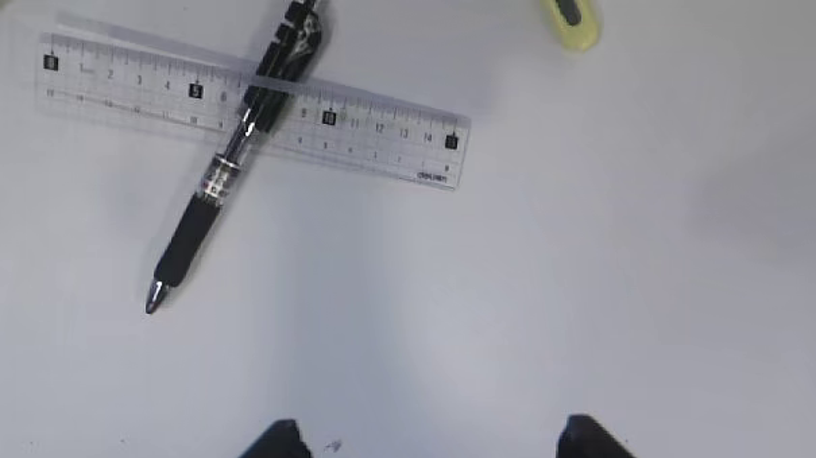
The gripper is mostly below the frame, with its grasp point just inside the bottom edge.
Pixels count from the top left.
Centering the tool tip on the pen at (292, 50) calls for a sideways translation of 5cm to the left.
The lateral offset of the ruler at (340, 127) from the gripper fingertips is 3cm to the left.
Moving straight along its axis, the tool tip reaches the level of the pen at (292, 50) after 17cm.
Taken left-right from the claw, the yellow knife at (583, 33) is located 6cm to the right.
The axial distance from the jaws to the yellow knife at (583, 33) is 18cm.
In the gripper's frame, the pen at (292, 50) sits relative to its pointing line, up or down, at 5cm up.
